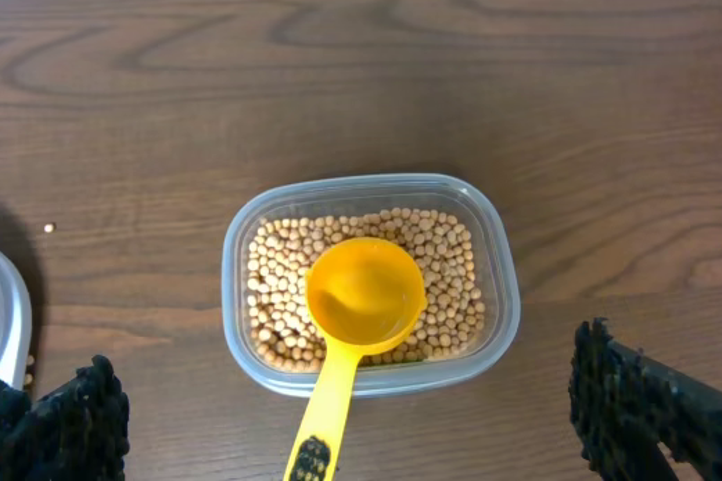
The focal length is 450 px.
Looking at the gripper, is the yellow scoop at x=365, y=294 off to its left or its right? Right, that's it.
Distance from the jaw tips to the yellow scoop at x=365, y=294 along the approach axis? I'd say 144 millimeters.
